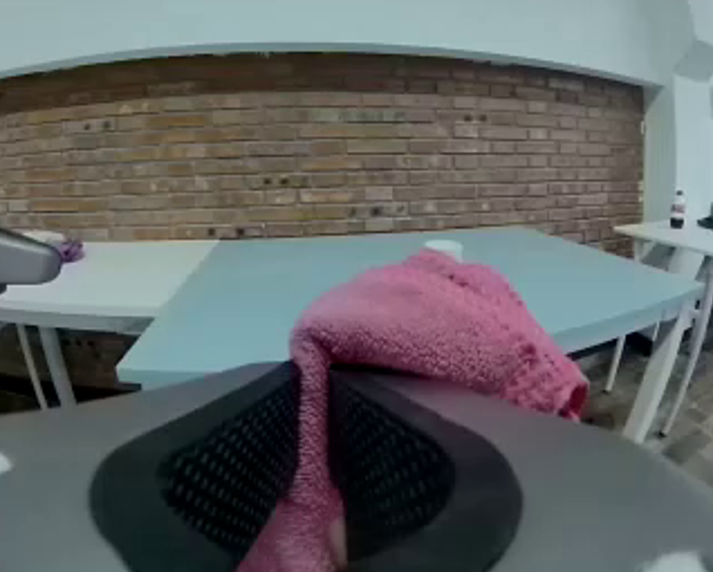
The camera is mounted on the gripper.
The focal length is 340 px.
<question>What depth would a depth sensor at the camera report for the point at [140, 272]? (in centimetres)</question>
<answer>~78.9 centimetres</answer>
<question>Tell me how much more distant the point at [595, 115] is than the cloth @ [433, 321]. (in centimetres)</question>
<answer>~116.1 centimetres</answer>
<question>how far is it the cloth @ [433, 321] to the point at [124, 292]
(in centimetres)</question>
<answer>~76.8 centimetres</answer>
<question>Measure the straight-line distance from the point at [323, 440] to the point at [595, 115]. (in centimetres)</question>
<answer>~177.1 centimetres</answer>
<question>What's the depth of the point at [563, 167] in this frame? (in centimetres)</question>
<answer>~130.9 centimetres</answer>
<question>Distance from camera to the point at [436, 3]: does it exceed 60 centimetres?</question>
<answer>yep</answer>
